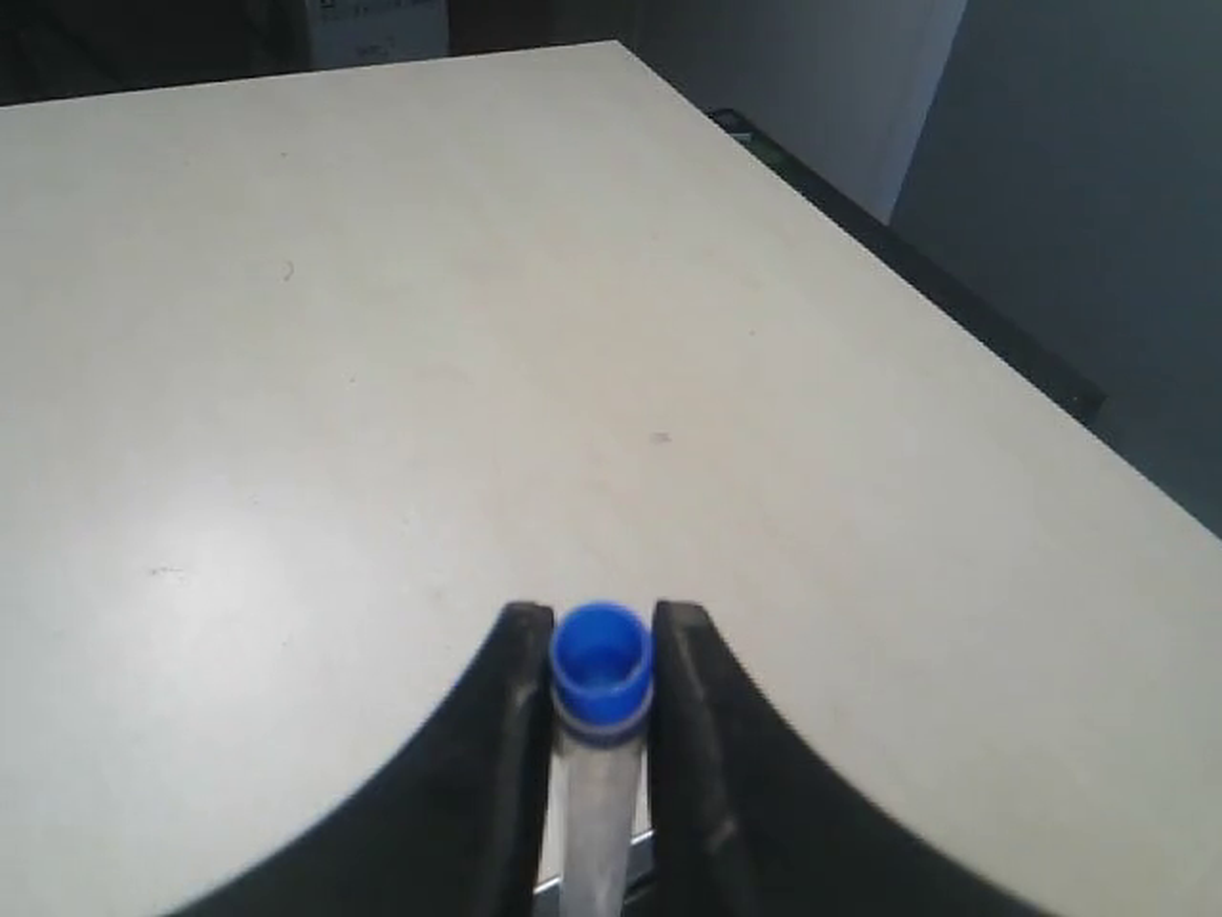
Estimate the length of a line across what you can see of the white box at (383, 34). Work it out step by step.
Physical span ~ 19.4 cm
Edges: (308, 34), (447, 34)
Span in pixels = 447 - 308 = 139 px
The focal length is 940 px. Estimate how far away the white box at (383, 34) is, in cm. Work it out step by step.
Depth = focal length * physical span / span in pixels = 940 * 19.4 / 139 = 131.2 cm
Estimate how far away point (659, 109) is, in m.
0.66
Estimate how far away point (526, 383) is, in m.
0.43
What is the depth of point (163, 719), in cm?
30.0
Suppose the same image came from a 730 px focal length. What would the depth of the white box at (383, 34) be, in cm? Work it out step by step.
Depth = focal length * physical span / span in pixels = 730 * 19.4 / 139 = 101.9 cm
